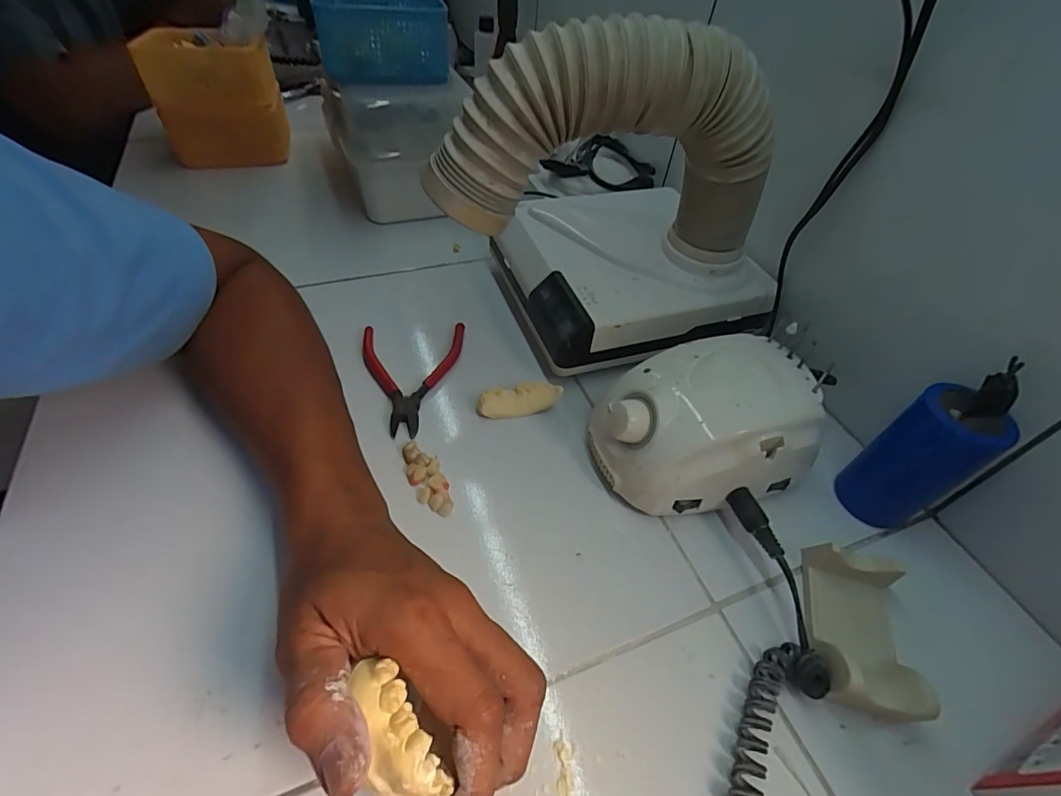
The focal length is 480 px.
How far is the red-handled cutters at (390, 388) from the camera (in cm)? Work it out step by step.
Opposite edges: (462, 322), (391, 438)
Physical size ≈ 11.5 cm
Apparent size = √((462 - 391)² + (438 - 322)²) = 136 px
Depth = focal length · physical size / apparent size = 480 · 11.5 / 136 = 40.6 cm
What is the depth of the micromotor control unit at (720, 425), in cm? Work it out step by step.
Opposite edges: (588, 419), (824, 418)
Physical size ≈ 16.7 cm
Apparent size = √((824 - 588)² + (419 - 418)²) = 236 px
Depth = focal length · physical size / apparent size = 480 · 16.7 / 236 = 34.0 cm
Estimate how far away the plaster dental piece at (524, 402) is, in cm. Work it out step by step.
Opposite edges: (475, 409), (562, 392)
Physical size ≈ 7.1 cm
Apparent size = √((562 - 475)² + (409 - 392)²) = 89 px
Depth = focal length · physical size / apparent size = 480 · 7.1 / 89 = 38.3 cm
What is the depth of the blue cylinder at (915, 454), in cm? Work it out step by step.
Opposite edges: (846, 509), (973, 389)
Physical size ≈ 11.9 cm
Apparent size = √((973 - 846)² + (509 - 389)²) = 175 px
Depth = focal length · physical size / apparent size = 480 · 11.9 / 175 = 32.6 cm
